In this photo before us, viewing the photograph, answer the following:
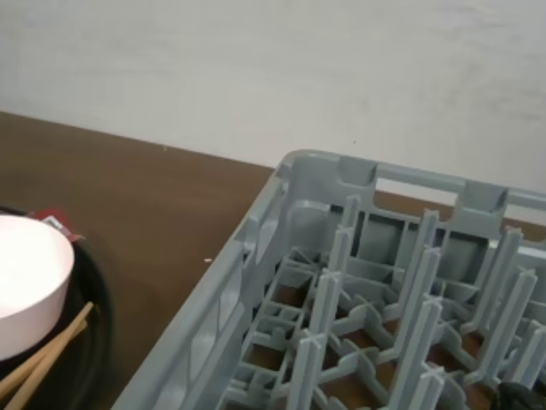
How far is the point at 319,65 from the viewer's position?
23.49 inches

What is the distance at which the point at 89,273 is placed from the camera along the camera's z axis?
385 mm

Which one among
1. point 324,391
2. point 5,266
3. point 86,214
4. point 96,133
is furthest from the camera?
point 96,133

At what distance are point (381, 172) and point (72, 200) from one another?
309 millimetres

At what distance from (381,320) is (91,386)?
21.2cm

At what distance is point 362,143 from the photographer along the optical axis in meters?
0.621

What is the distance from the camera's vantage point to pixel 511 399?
9.0cm

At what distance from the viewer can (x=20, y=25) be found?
67.0cm

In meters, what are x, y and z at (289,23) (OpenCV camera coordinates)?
(0.017, -0.200, 0.586)

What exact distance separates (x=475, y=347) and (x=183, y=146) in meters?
0.437

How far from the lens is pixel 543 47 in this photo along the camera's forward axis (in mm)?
537

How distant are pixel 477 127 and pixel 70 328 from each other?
1.504 ft

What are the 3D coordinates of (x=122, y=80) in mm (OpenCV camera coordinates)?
(-194, -160, 664)

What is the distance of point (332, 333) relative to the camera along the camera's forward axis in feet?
1.214

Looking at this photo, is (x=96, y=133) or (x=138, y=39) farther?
(x=96, y=133)

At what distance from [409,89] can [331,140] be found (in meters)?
0.102

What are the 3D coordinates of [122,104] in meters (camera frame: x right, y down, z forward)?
(-0.199, -0.132, 0.678)

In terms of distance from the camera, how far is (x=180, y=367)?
0.221 meters

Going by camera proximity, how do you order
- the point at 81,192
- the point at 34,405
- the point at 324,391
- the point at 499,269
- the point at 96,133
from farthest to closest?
1. the point at 96,133
2. the point at 81,192
3. the point at 499,269
4. the point at 324,391
5. the point at 34,405

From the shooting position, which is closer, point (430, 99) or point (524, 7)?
point (524, 7)

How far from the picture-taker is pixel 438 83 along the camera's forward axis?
1.884 ft

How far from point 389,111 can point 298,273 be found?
257mm
